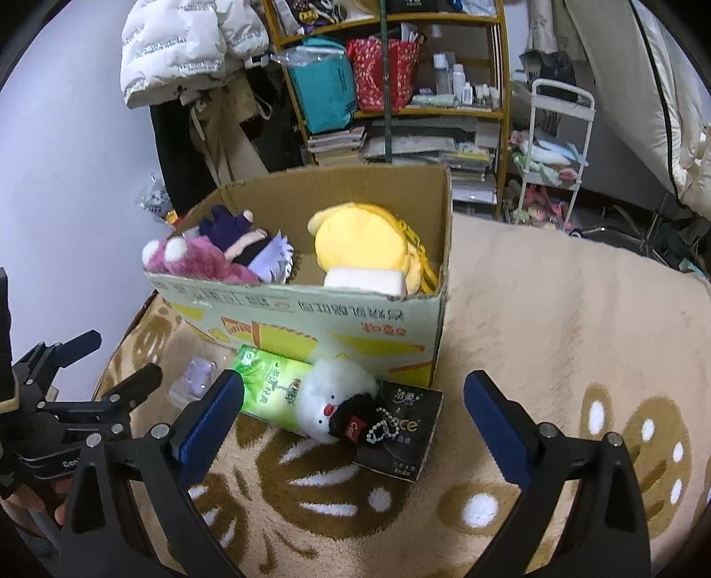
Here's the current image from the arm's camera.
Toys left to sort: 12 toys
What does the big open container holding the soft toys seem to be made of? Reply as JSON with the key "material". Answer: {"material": "cardboard"}
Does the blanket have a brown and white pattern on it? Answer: Yes, the beige blanket has brown and white shapes on it.
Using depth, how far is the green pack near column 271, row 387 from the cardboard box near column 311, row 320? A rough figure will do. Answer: Around 7 cm, point to point.
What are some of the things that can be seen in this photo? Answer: There is an open cardboard box with soft toys in it, a fluffy white toy, a green pack, a black box, a patterned blanket, shelves, a white cart and a white puffy jacket.
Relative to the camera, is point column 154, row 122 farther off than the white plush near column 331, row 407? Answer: yep
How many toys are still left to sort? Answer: 12 toys
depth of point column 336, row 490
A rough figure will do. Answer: It's 16 cm away.
